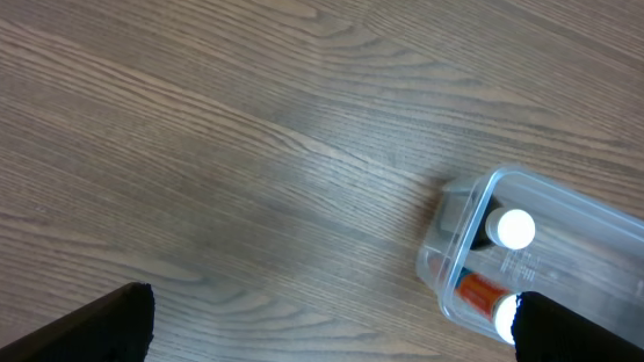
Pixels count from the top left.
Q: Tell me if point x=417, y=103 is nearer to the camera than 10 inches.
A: No.
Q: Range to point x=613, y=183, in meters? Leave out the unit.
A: 0.405
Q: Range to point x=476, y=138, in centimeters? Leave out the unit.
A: 38.9
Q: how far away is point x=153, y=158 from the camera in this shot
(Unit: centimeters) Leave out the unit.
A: 35.8
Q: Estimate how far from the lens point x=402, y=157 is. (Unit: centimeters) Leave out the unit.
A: 38.1
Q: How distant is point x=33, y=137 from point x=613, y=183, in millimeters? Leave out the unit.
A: 592
